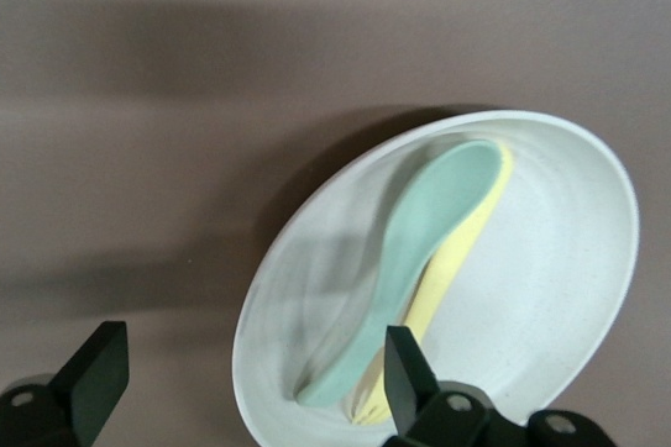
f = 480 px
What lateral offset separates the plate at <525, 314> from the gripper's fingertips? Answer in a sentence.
For the fingers to line up with the plate at <525, 314>, the hand should shift 0.140 m right.

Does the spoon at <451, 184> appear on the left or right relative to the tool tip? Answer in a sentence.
In this image, the spoon at <451, 184> sits on the gripper's right.

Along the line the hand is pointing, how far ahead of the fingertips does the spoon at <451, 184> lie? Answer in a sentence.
For the fingertips to be even with the spoon at <451, 184>, the arm must advance 0.033 m.

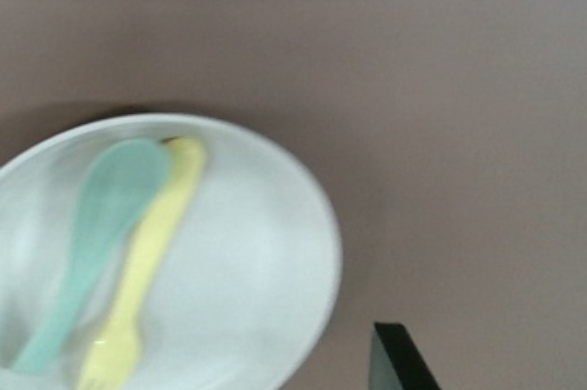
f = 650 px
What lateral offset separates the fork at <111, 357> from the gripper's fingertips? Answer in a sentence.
For the fingers to line up with the fork at <111, 357>, the hand should shift 0.047 m left.

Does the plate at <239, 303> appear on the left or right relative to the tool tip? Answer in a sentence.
In this image, the plate at <239, 303> sits on the gripper's right.

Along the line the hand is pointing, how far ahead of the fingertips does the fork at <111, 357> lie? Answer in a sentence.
For the fingertips to be even with the fork at <111, 357>, the arm must advance 0.170 m.

